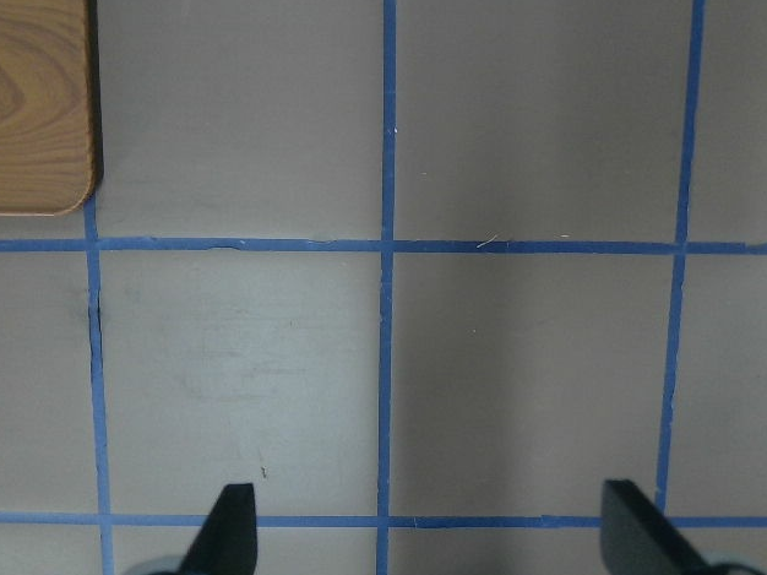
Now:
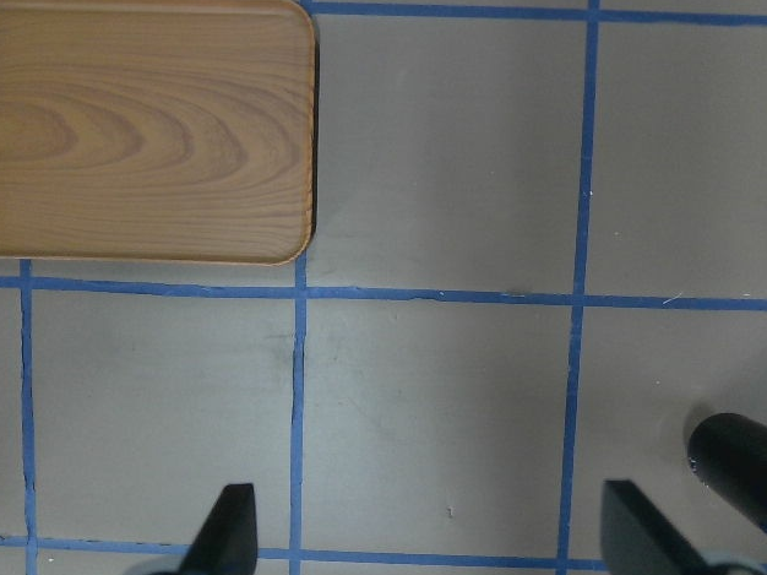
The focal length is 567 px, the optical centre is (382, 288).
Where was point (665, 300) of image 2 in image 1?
[479, 244]
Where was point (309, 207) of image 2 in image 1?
[88, 151]
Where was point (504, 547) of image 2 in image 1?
[322, 506]
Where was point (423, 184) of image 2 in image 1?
[216, 124]
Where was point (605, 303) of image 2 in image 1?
[416, 248]
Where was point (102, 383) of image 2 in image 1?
out of view
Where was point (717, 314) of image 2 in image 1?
[535, 257]
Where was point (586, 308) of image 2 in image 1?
[396, 254]
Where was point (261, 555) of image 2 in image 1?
[69, 521]
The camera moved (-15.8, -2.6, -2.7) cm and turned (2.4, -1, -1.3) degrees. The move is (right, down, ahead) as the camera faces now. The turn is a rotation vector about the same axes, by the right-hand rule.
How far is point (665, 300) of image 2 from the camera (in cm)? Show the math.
Match in image 1: (479, 244)
Lens distortion: small
Corrected for the turn = (479, 244) rotated by (-2.4, 1, 1.3) degrees = (490, 270)
Parallax in x = 490 - 665 = -175 px
Pixels from centre = 490 - 382 = 108 px
Depth = (focal length * move right - pixels from centre * move ahead) / parallax = (567 * (-15.8) - 108 * (-2.7)) / (-175) = (-8958.6 - (-291.6)) / (-175) = -8667 / (-175) = 49.5 cm
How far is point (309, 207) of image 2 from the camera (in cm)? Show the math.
Match in image 1: (88, 151)
Lens distortion: small
Corrected for the turn = (88, 151) rotated by (-2.4, 1, 1.3) degrees = (106, 171)
Parallax in x = 106 - 309 = -203 px
Pixels from centre = 106 - 382 = -276 px
Depth = (focal length * move right - pixels from centre * move ahead) / parallax = (567 * (-15.8) - (-276) * (-2.7)) / (-203) = (-8958.6 - 745.2) / (-203) = -9703.8 / (-203) = 47.8 cm
